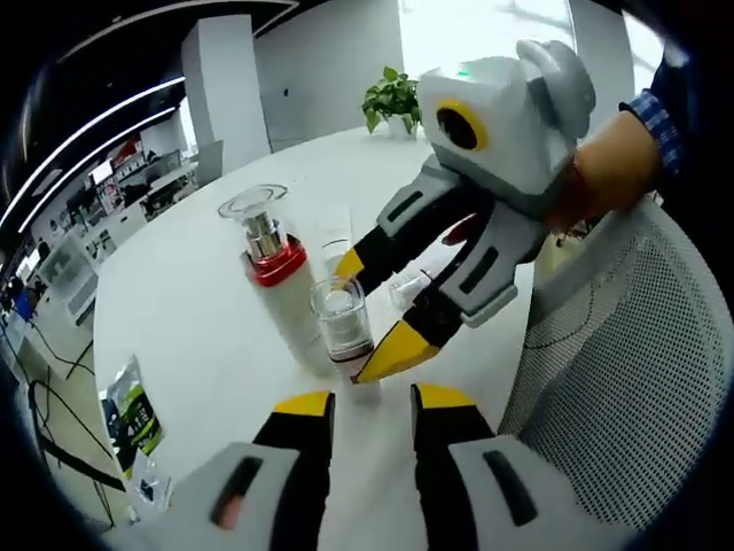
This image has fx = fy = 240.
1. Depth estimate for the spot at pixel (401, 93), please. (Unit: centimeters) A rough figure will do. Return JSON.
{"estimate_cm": 84}
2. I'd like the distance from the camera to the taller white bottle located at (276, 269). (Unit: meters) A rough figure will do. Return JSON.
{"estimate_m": 0.13}
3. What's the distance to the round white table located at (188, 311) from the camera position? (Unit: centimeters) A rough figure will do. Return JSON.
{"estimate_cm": 29}
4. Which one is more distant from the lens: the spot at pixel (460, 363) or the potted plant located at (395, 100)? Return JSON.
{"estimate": "potted plant located at (395, 100)"}
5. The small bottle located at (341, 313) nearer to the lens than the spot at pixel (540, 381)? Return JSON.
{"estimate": true}
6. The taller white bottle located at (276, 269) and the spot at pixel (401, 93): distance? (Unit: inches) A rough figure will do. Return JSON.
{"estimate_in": 43}
